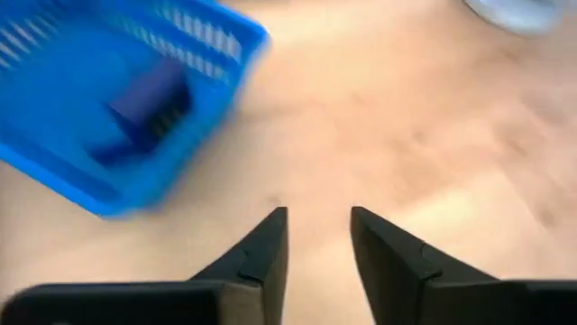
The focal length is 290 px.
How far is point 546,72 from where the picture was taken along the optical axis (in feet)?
0.842

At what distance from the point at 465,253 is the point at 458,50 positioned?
17.6 cm

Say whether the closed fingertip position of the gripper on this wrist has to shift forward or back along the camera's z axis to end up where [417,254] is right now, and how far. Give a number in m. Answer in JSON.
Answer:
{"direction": "back", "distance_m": 0.041}

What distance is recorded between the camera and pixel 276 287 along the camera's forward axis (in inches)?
3.03

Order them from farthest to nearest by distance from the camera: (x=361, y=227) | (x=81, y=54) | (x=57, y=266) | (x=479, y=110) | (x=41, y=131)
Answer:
(x=479, y=110), (x=81, y=54), (x=41, y=131), (x=57, y=266), (x=361, y=227)

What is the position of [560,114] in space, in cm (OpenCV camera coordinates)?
(22.2, -4.2, 23.8)

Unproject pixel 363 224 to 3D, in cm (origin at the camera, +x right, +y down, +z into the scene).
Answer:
(2.2, 1.8, 8.9)

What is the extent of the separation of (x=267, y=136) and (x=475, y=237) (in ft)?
0.482

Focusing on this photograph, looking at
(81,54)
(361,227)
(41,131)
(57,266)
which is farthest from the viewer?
(81,54)

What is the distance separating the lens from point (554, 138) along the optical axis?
226 millimetres

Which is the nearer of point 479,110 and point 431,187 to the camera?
point 431,187

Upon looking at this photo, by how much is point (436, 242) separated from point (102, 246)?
0.622 feet

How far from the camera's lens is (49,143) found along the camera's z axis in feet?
0.542

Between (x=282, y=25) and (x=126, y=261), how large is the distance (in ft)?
0.654

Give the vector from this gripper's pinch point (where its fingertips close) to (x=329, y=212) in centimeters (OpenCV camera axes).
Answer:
(1.3, 0.9, 6.7)

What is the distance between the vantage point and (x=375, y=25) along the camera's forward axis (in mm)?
251

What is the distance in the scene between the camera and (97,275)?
0.145 meters

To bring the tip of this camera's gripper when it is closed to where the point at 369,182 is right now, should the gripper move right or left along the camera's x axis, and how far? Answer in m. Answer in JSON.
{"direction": "right", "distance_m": 0.040}

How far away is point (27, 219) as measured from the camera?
0.151 meters

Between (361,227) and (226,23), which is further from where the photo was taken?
(226,23)

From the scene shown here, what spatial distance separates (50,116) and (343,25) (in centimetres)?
21.9

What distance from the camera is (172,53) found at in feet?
0.625

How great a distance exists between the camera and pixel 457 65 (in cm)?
24.5

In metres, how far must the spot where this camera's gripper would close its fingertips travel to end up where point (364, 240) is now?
0.024

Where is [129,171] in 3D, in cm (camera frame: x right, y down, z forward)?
(-9.3, 0.3, 16.7)

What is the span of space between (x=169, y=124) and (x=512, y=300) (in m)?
0.172

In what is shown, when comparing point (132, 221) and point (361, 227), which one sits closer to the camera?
point (361, 227)
